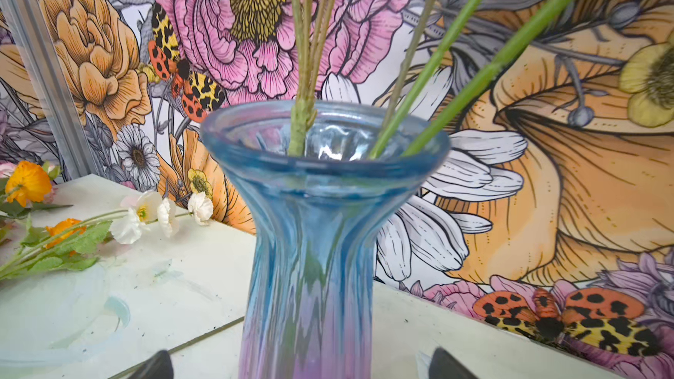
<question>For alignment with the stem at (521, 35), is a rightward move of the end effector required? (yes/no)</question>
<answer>yes</answer>
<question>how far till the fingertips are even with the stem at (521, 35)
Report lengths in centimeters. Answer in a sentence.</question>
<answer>The approach depth from the fingertips to the stem at (521, 35) is about 18.2 centimeters.</answer>
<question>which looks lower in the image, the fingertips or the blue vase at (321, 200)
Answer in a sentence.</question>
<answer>The fingertips are lower in the image.</answer>
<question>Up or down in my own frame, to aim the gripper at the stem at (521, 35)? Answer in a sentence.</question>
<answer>In gripper coordinates, pointing straight at the stem at (521, 35) requires the gripper to move up.</answer>
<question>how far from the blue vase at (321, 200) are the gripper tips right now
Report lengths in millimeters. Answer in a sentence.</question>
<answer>The distance separating the blue vase at (321, 200) from the fingertips is 57 millimeters.</answer>
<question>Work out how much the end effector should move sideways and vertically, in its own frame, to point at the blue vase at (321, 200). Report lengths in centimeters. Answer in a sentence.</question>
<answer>In the gripper's own frame, pointing the fingers straight at the blue vase at (321, 200) calls for a shift of 0.8 centimeters to the right and 5.6 centimeters up.</answer>
